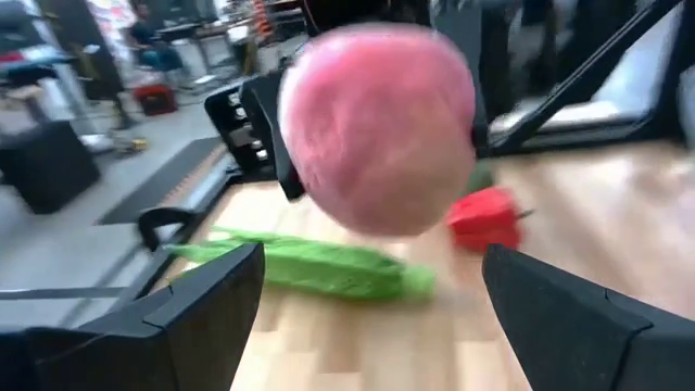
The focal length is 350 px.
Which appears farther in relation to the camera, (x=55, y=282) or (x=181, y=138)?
(x=181, y=138)

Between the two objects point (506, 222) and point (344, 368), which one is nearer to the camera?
point (344, 368)

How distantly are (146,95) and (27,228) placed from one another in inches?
95.67

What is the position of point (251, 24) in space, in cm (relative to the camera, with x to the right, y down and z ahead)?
(-146.4, -259.0, 520.7)

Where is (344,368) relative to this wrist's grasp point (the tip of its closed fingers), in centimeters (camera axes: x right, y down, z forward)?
(-1.4, 13.2, 20.2)

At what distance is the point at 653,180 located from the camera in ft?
1.503

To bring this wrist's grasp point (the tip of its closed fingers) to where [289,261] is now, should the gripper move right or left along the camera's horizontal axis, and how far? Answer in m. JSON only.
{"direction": "left", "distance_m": 0.078}

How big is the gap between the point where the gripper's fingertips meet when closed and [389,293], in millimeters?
272

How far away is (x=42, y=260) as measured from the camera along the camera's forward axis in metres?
2.123

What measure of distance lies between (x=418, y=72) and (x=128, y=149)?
4.052 metres

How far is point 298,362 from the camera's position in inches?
12.77

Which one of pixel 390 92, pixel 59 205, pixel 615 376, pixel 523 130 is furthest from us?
pixel 59 205

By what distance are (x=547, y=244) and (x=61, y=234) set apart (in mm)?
2946

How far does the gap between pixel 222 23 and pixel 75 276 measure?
4.263 meters

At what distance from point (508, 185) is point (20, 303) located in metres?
2.401

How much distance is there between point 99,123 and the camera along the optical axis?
147.65 inches

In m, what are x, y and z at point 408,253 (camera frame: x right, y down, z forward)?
(0.071, 0.067, 0.423)

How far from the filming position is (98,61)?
3590mm

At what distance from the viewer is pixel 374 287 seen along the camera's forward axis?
0.366 meters

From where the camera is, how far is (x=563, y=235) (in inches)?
15.90

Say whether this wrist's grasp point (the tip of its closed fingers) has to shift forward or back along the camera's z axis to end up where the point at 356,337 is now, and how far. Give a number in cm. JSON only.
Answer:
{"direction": "forward", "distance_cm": 22.7}

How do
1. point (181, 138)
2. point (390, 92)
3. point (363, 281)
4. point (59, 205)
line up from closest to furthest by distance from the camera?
point (390, 92)
point (363, 281)
point (59, 205)
point (181, 138)

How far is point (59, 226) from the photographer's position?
2.456 metres

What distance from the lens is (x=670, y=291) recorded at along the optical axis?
1.048 feet

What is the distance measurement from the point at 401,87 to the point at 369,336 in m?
0.287

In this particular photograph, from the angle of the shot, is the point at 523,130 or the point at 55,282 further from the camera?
the point at 55,282

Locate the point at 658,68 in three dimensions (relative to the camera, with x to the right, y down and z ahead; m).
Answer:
(0.474, -0.198, 0.534)
